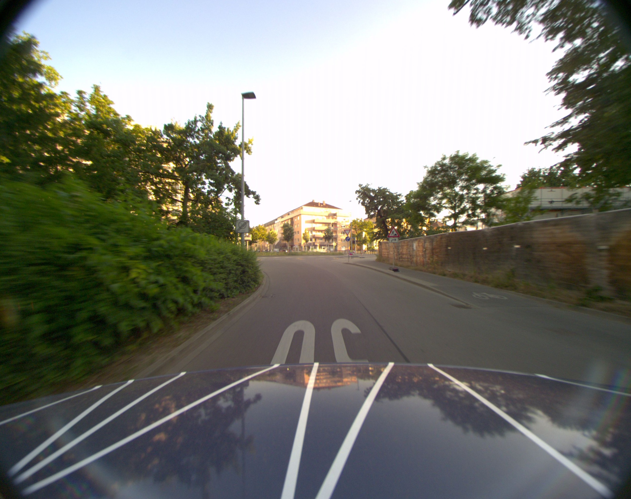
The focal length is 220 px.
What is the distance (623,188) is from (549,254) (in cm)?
303

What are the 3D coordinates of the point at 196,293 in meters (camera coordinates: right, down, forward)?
(-2.47, 0.85, 4.55)

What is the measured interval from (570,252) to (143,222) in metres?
10.3

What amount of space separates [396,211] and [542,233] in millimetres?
16555

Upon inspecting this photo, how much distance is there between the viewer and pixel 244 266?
7686 mm

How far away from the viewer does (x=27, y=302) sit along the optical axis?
212cm

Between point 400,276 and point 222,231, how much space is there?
9591 millimetres

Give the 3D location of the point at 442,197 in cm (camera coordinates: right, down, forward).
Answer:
(768, -335, 1357)

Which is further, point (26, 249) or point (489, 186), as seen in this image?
point (489, 186)

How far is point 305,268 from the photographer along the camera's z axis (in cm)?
1837

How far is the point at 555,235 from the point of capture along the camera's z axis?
257 inches

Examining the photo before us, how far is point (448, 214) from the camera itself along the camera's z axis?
13564 mm

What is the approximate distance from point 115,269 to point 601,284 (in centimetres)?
995

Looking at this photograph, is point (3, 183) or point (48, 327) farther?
point (3, 183)

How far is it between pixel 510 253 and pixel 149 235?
10980 millimetres

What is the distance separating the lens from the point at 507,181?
13329 mm

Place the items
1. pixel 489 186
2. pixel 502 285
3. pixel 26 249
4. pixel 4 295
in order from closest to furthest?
1. pixel 4 295
2. pixel 26 249
3. pixel 502 285
4. pixel 489 186

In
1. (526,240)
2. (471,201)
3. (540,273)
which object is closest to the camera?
(540,273)

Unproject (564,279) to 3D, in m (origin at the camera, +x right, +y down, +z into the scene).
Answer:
(7.02, 0.78, 6.27)

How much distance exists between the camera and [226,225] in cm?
943

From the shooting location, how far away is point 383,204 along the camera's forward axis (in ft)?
72.0

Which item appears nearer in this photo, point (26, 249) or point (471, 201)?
point (26, 249)

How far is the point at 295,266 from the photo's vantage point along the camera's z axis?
65.7ft
